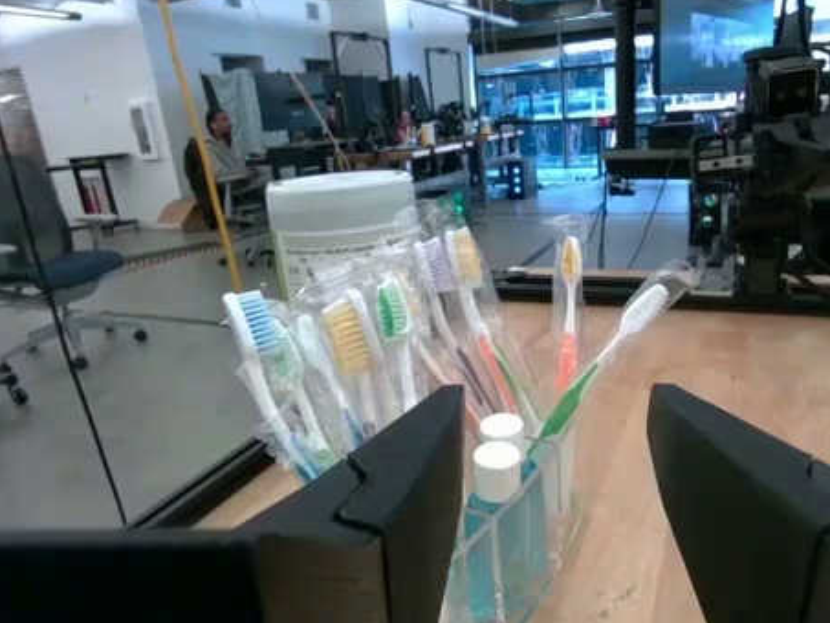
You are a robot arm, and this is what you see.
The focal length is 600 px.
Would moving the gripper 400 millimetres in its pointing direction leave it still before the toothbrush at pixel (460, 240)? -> no
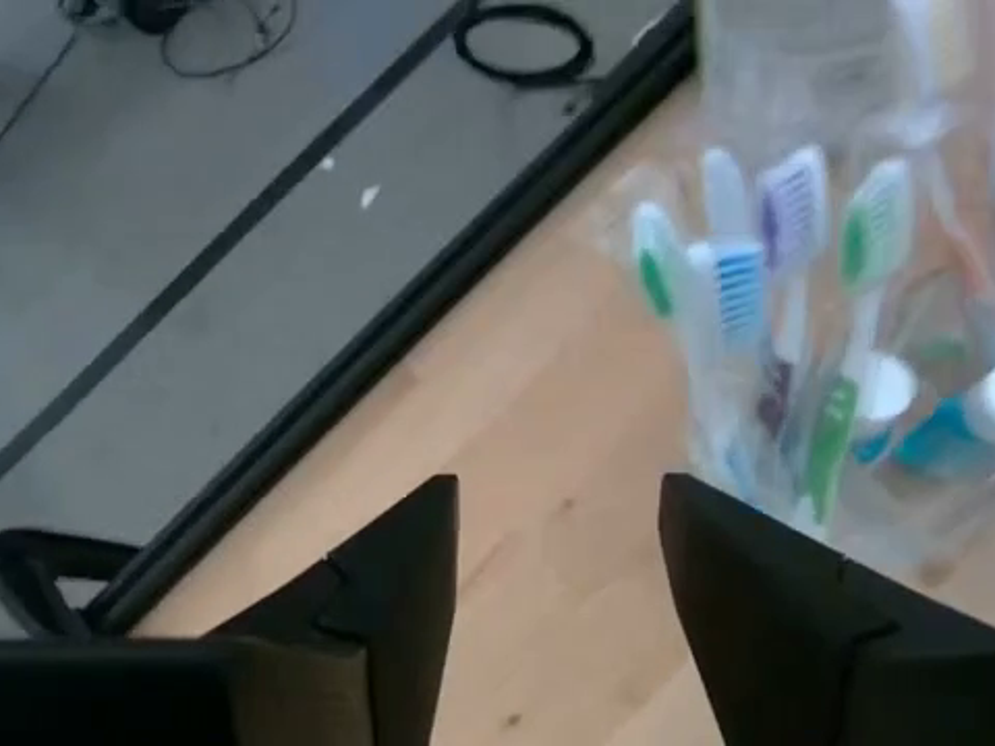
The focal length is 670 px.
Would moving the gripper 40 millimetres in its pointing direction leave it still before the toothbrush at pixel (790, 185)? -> yes
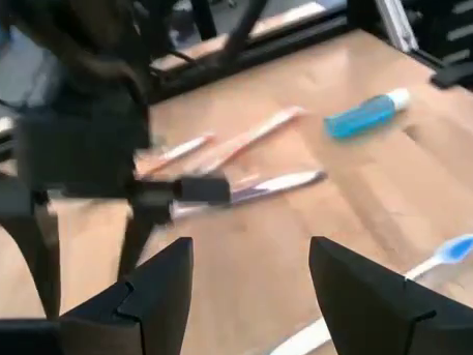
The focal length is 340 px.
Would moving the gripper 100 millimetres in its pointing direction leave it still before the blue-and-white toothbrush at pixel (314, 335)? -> no
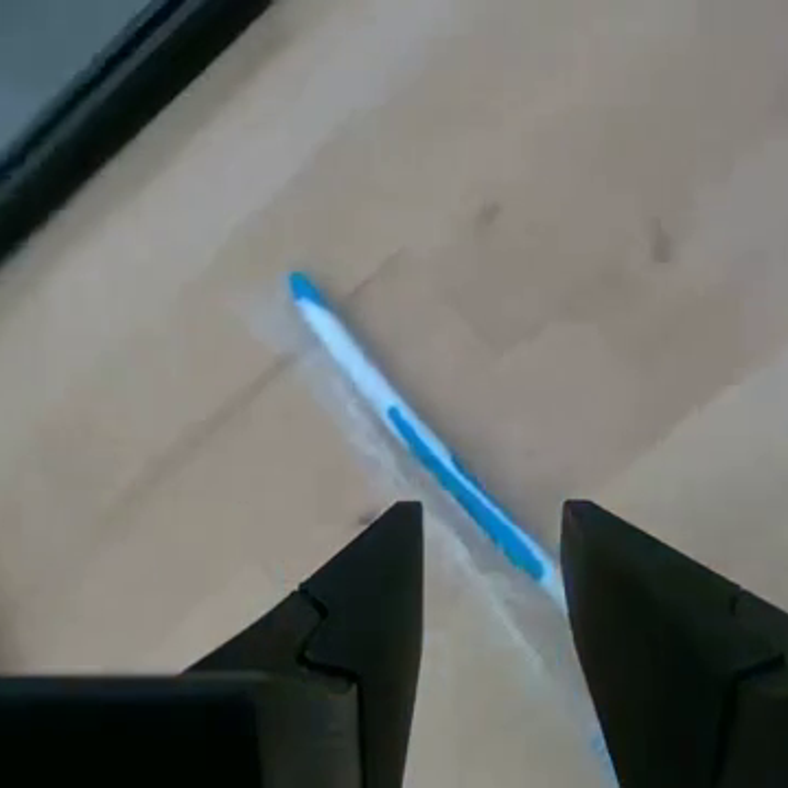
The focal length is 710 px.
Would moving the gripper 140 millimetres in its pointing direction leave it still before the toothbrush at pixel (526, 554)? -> no
